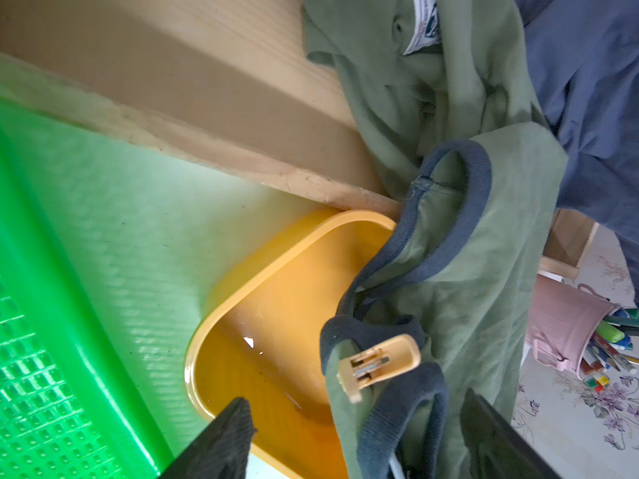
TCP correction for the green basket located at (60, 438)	0.196 m to the left and 0.100 m down
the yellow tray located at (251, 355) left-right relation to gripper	left
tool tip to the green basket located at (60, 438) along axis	0.052 m
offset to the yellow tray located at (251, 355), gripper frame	0.090 m to the left, 0.094 m down and 0.113 m forward
